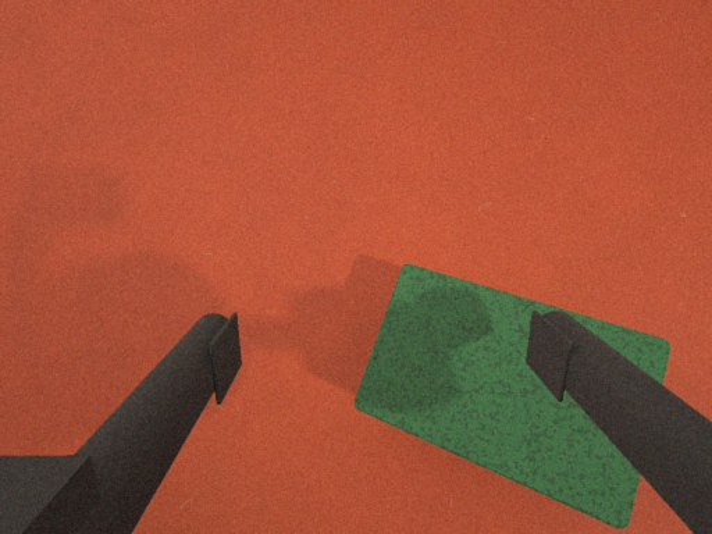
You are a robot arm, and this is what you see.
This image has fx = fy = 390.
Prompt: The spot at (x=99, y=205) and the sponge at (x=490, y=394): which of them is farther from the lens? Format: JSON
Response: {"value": "spot at (x=99, y=205)"}

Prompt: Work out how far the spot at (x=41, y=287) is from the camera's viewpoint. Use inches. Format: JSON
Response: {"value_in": 12.0}

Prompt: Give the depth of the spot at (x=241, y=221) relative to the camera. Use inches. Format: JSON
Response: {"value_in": 10.4}

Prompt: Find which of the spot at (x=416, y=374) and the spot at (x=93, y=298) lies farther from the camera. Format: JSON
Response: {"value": "spot at (x=93, y=298)"}

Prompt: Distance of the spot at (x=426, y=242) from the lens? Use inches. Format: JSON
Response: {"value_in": 8.8}

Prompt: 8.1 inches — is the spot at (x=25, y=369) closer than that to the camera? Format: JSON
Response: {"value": false}

